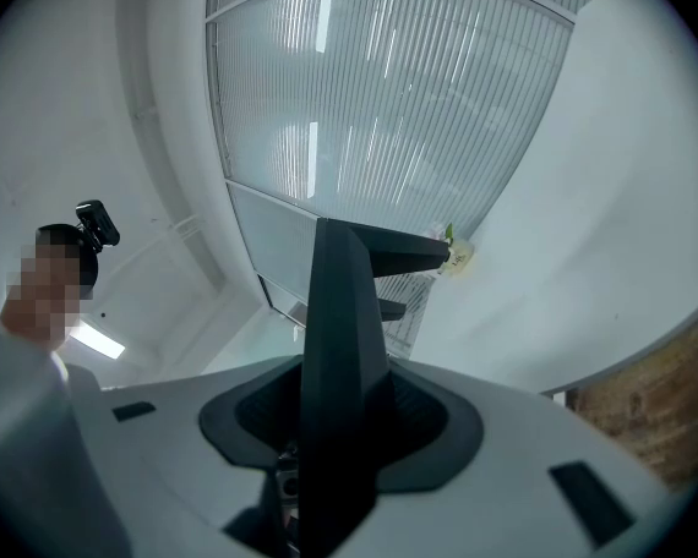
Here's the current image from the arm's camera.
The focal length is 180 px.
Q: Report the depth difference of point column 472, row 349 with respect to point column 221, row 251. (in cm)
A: around -167.3 cm
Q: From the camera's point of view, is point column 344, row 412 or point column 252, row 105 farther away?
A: point column 252, row 105
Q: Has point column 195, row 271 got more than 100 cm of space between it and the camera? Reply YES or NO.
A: YES
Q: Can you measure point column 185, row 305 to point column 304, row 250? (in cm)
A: around 242.2 cm
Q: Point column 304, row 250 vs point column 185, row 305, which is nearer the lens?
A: point column 304, row 250
